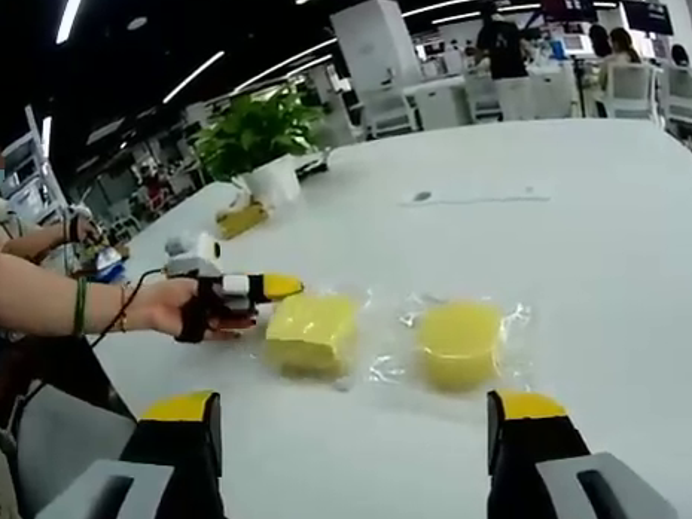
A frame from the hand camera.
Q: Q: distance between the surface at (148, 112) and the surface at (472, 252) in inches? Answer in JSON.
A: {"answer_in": 249.2}
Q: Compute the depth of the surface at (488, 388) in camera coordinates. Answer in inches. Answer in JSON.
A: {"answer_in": 9.3}
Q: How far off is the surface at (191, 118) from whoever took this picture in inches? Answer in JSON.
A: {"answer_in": 200.3}
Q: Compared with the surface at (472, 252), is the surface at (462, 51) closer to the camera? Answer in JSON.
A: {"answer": false}
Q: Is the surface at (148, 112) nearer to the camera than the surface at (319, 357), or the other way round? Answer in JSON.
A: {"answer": "surface at (319, 357)"}
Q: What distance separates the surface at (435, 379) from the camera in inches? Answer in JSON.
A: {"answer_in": 10.4}
